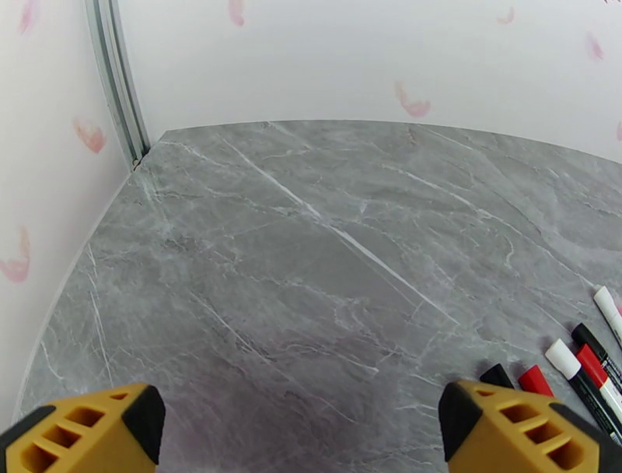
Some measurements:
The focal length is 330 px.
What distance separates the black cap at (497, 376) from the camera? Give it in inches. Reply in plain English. 6.2 in from the camera.
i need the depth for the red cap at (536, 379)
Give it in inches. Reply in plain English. It's 5.9 in away.
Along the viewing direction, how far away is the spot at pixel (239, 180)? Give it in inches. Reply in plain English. It's roughly 12.9 in from the lens.
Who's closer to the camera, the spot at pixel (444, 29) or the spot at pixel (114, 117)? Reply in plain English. The spot at pixel (444, 29) is closer.
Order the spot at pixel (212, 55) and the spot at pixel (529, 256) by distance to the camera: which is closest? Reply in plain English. The spot at pixel (529, 256) is closest.
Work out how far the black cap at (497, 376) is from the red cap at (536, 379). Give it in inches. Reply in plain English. I get 1.2 in.
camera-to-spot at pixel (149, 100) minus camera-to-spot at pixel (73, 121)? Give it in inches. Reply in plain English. The gap is 4.4 in.
